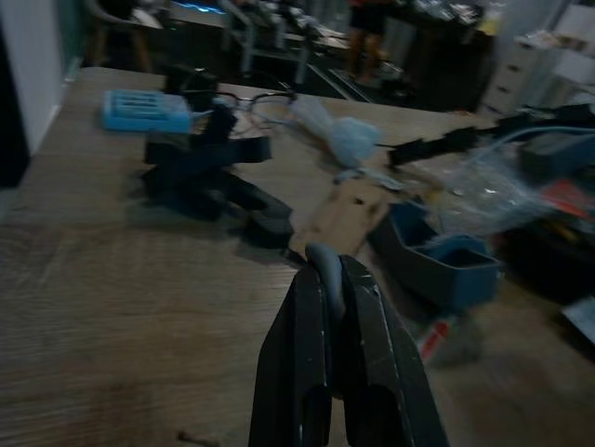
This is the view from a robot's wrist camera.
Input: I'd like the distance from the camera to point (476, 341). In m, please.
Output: 0.237 m.
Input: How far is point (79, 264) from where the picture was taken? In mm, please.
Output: 216 mm.
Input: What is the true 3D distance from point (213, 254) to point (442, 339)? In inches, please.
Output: 6.0 in.
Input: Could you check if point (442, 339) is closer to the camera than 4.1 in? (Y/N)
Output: N.
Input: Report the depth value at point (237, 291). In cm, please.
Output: 22.5 cm.
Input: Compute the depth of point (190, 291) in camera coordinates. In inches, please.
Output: 8.5 in.
